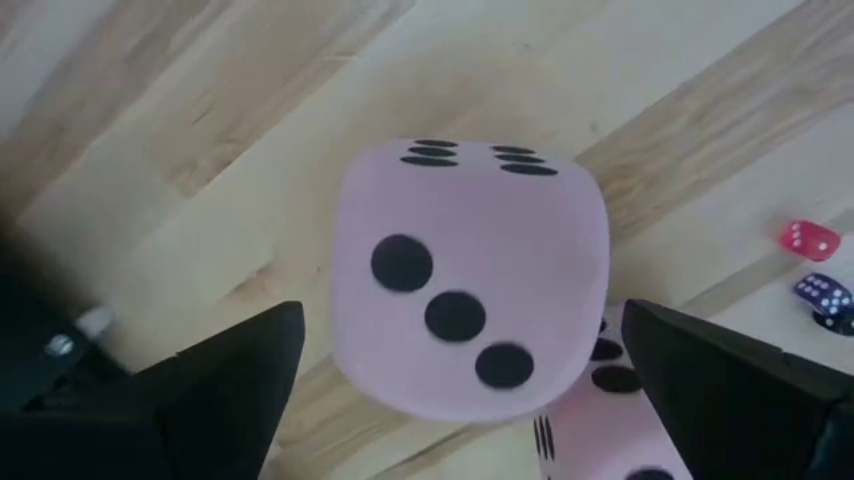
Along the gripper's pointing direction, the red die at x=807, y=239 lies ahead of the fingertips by 7.5cm.
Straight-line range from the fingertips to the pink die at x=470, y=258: 1.6cm.
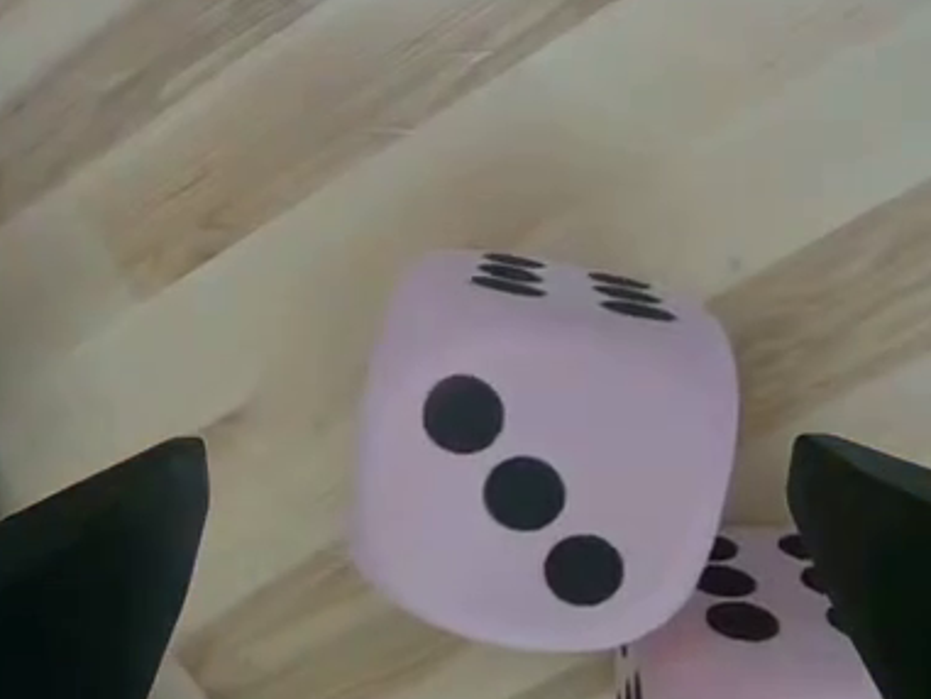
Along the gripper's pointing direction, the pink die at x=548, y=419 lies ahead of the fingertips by 5.0cm.
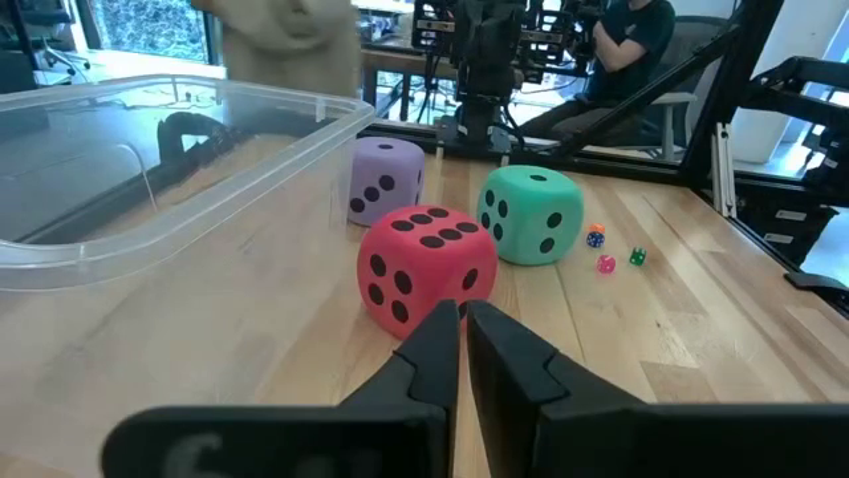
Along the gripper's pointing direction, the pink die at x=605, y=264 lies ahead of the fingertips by 31.1cm.
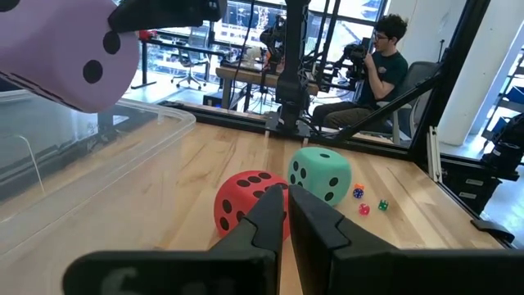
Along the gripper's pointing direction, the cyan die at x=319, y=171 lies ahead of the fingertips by 28.0cm.
